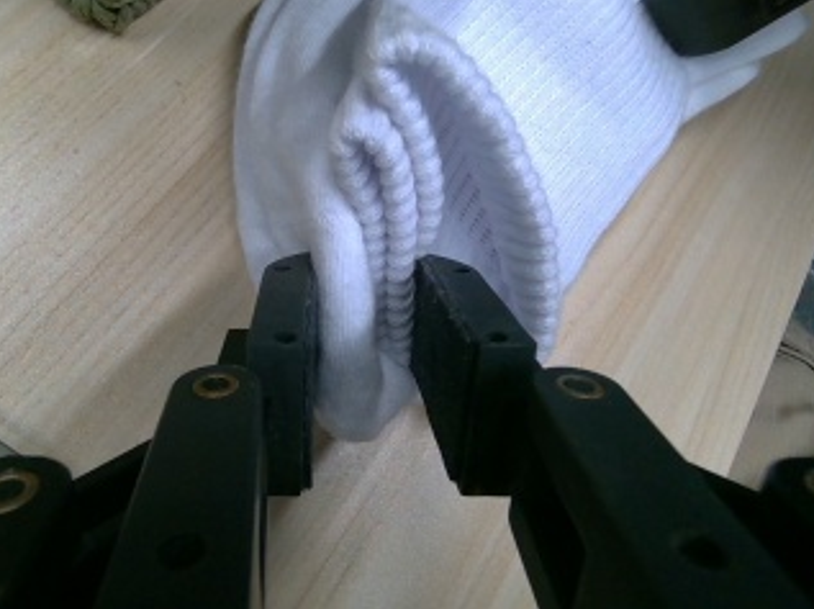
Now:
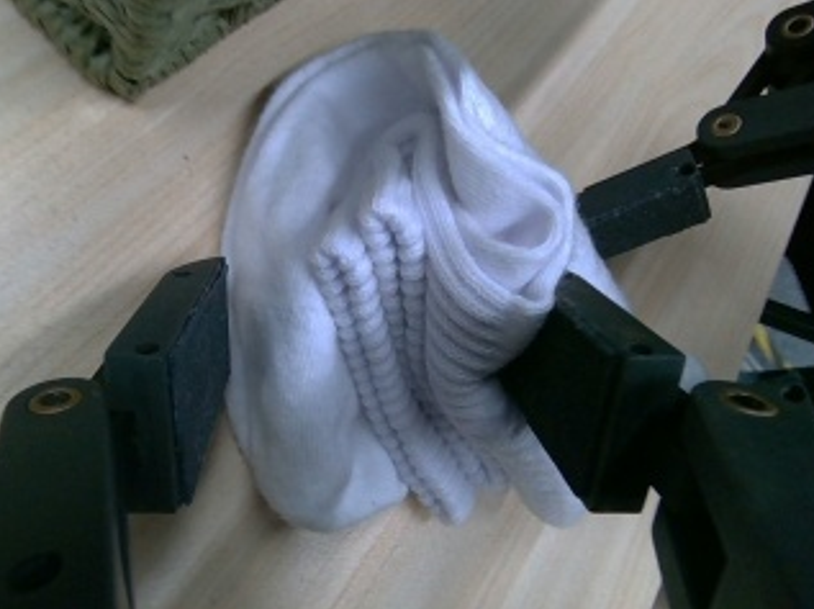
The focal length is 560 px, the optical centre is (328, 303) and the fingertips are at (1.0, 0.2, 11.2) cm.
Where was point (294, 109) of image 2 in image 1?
[280, 24]
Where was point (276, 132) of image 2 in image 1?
[266, 50]
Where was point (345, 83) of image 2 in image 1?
out of view
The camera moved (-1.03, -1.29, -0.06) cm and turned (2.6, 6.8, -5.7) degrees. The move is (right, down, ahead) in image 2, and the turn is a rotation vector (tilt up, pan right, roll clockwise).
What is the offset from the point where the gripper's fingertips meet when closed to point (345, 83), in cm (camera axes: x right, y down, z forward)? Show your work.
Match in image 1: out of view, so can't triangulate
Depth ≈ 9.9 cm
Right of the camera = (x − centre x) × depth / focal length = (345 − 328) × 9.9 / 560 = 0.3 cm
Down from the camera = (y − centre y) × depth / focal length = (83 − 303) × 9.9 / 560 = -3.9 cm
From the fingertips = (right, down, depth) − fingertips = (0.3, -3.9, 9.9) − (1.0, 0.2, 11.2) = (-0.7, -4.1, -1.3) cm
Is that point where the fingertips would close? no
